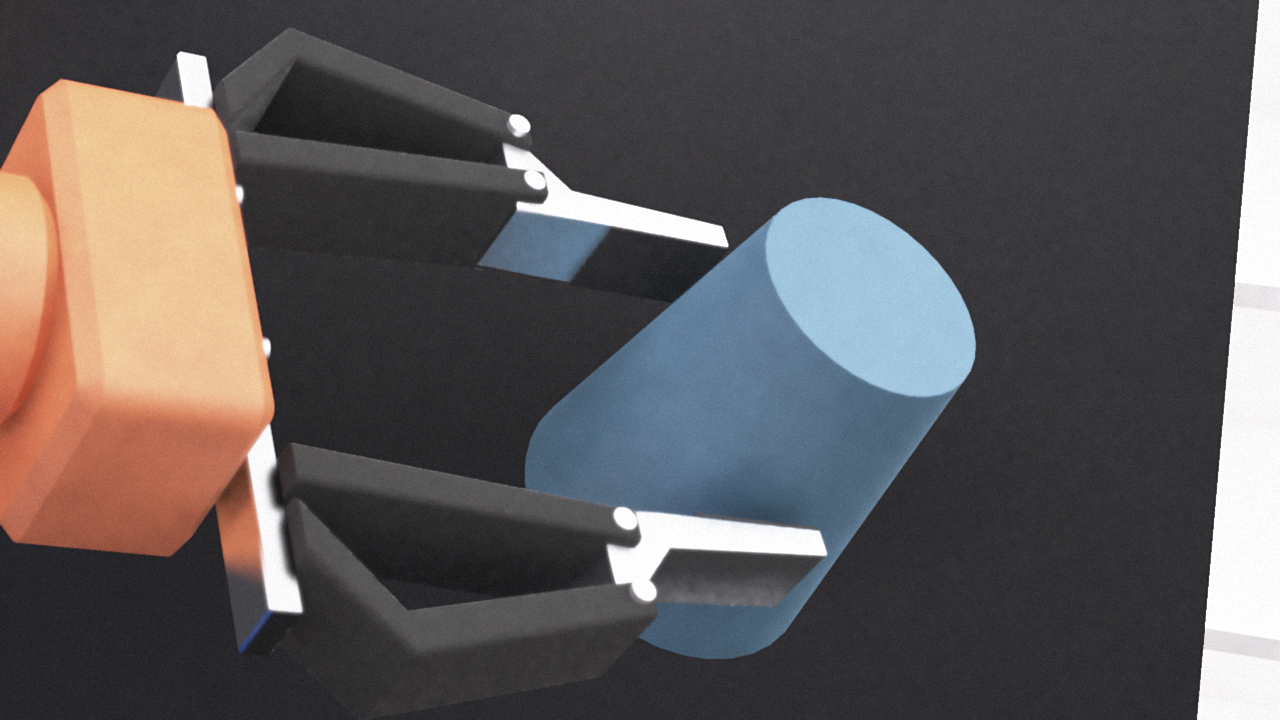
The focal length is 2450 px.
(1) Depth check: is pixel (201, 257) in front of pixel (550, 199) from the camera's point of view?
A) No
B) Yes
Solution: B
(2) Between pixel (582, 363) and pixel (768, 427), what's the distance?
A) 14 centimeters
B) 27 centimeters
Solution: B
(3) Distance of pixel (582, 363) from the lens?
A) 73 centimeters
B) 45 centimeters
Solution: A
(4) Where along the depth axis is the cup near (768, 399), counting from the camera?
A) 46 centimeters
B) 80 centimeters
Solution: A
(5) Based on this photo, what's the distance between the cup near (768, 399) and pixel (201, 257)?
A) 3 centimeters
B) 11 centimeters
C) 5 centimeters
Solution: B
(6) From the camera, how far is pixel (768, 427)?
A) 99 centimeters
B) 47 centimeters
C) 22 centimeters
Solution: B
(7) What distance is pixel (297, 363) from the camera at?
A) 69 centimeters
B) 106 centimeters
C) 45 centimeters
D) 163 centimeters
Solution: A
